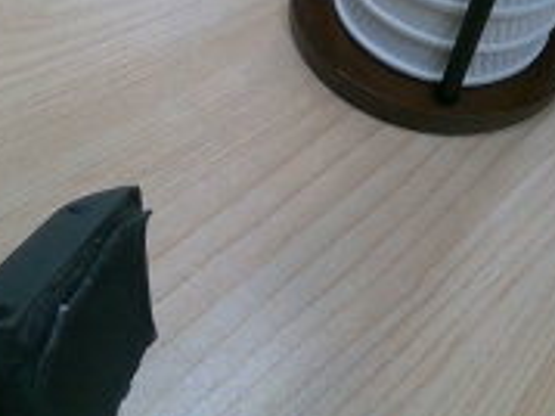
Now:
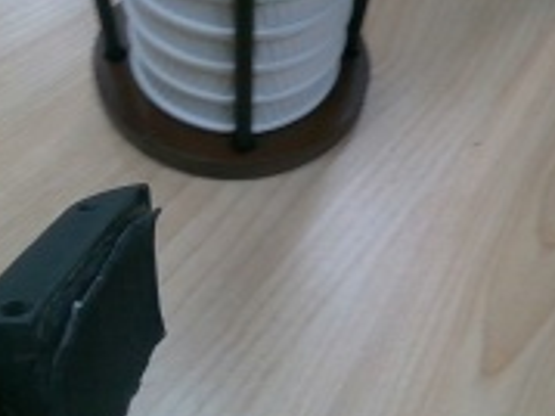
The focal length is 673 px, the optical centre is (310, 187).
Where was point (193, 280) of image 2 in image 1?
[382, 231]
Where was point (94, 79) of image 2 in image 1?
[289, 8]
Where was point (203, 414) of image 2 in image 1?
[387, 372]
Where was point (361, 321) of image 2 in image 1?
out of view
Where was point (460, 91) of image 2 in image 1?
out of view
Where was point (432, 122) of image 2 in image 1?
out of view
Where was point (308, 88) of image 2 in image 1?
[526, 44]
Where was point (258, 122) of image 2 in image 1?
[467, 74]
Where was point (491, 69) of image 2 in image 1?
out of view
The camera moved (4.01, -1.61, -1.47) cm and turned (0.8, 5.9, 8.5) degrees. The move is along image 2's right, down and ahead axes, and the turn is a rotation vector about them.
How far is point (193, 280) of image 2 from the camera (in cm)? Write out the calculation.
Match in image 1: (382, 231)
Lens distortion: small
With the camera's turn undone = (382, 231) rotated by (-0.8, -5.9, -8.5) degrees = (319, 234)
Shift in x = 319 - 193 = 126 px
Pixels from centre = 319 - 310 = 9 px
Depth = (focal length × move right - pixels from centre × move ahead) / shift = (673 × 4.01 - 9 × (-1.47)) / 126 = (2698.73 - (-13.23)) / 126 = 2711.96 / 126 = 21.5 cm
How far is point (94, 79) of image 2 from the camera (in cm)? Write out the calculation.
Match in image 1: (289, 8)
Lens distortion: small
With the camera's turn undone = (289, 8) rotated by (-0.8, -5.9, -8.5) degrees = (194, 26)
Shift in x = 194 - 94 = 100 px
Pixels from centre = 194 - 310 = -116 px
Depth = (focal length × move right - pixels from centre × move ahead) / shift = (673 × 4.01 - (-116) × (-1.47)) / 100 = (2698.73 - 170.52) / 100 = 2528.21 / 100 = 25.3 cm
